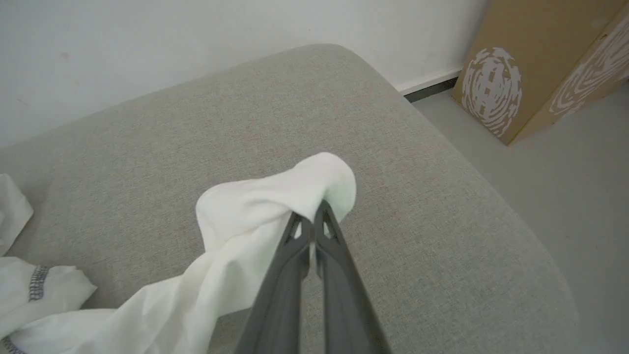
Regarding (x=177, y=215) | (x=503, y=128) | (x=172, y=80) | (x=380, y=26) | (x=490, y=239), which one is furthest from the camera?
(x=503, y=128)

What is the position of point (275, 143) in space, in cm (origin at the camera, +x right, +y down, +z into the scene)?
(-4.1, -3.7, 26.4)

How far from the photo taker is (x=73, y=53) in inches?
14.96

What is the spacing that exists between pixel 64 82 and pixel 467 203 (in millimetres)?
638

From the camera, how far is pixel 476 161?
0.65m

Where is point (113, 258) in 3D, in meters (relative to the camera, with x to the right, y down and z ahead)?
(-0.171, 0.070, 0.202)

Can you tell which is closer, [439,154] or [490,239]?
[490,239]

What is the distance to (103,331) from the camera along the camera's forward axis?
13.9cm

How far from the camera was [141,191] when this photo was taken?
0.24 m

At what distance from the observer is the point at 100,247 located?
0.21 m

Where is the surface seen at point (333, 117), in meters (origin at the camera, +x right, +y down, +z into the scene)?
(0.024, -0.069, 0.284)

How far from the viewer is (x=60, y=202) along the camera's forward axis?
9.46 inches

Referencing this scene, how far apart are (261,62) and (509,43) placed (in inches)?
23.50

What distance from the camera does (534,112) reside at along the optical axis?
55.8 centimetres

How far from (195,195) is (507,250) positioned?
0.28 meters

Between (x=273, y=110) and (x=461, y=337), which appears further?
(x=273, y=110)

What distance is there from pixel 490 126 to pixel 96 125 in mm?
887

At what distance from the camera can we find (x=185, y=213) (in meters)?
0.22

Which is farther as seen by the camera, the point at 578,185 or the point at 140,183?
the point at 578,185

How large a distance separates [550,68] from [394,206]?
586mm

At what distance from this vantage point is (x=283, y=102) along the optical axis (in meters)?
0.31

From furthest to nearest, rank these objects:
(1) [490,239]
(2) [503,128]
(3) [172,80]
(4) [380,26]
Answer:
1. (2) [503,128]
2. (4) [380,26]
3. (3) [172,80]
4. (1) [490,239]

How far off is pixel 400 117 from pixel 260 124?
16.5 centimetres
